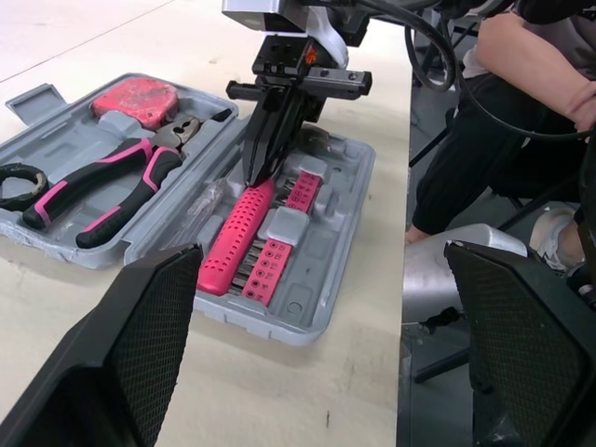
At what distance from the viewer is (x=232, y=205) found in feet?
0.820

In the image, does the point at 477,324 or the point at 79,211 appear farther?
the point at 79,211

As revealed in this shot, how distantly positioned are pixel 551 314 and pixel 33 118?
1.110 ft

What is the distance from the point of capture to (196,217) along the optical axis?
234 mm

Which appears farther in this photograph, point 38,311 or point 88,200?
point 88,200

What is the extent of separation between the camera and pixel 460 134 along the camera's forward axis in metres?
0.828

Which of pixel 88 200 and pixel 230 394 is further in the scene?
pixel 88 200

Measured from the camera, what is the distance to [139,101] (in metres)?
0.312

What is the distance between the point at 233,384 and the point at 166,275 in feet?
0.407

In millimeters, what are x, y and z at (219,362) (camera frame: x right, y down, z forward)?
(-40, 71, 186)

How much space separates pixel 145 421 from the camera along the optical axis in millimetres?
67

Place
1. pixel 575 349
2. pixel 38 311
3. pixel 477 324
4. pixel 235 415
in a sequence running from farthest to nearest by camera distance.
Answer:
pixel 38 311, pixel 235 415, pixel 477 324, pixel 575 349

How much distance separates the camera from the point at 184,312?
0.089 metres

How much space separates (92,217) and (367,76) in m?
0.194

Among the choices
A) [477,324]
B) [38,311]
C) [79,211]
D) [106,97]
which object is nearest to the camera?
[477,324]

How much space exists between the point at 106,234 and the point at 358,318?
15.8 cm

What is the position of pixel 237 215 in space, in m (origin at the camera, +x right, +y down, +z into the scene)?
(-0.038, -0.006, 0.233)

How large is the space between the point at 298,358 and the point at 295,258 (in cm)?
6.1

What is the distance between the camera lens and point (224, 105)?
33.1cm

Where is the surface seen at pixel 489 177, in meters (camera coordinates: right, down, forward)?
(0.449, -0.110, 0.840)

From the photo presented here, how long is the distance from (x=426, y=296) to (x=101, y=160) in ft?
1.063

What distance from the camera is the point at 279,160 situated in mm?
257

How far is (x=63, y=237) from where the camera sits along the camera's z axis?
0.702 ft
